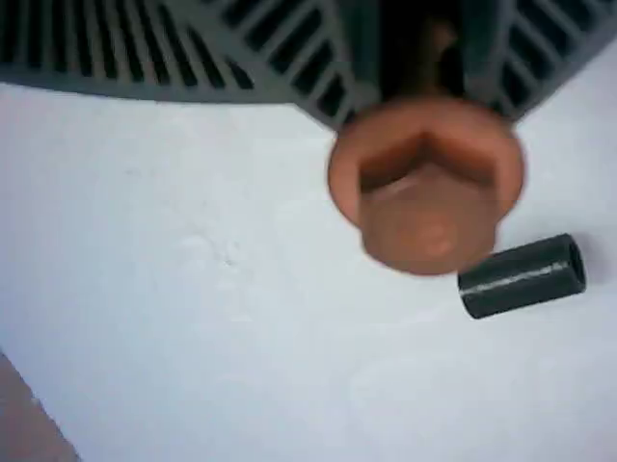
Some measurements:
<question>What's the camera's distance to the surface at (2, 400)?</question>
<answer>~21 centimeters.</answer>
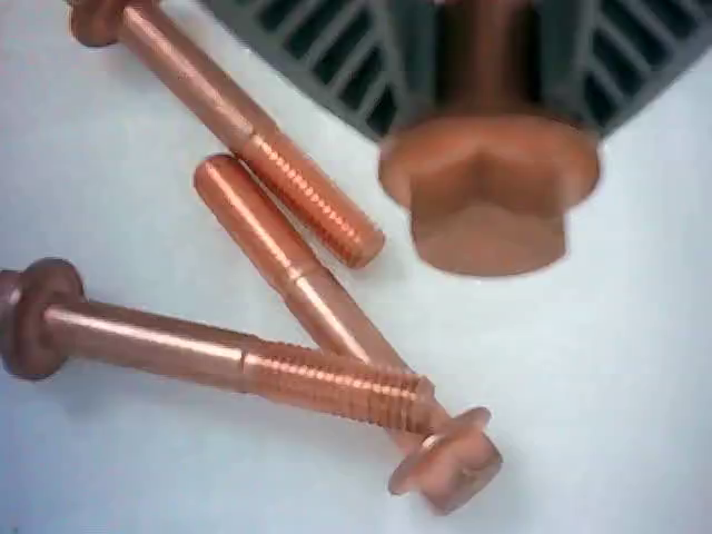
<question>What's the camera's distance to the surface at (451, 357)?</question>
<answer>~22 centimeters.</answer>
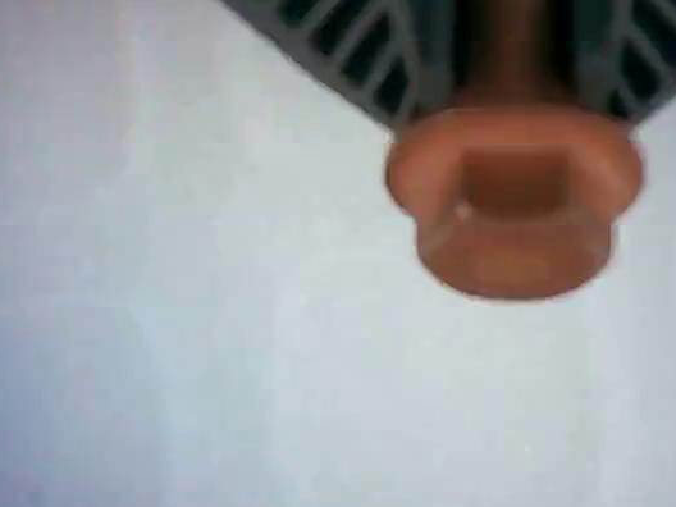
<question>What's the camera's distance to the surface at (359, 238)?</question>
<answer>~22 centimeters.</answer>
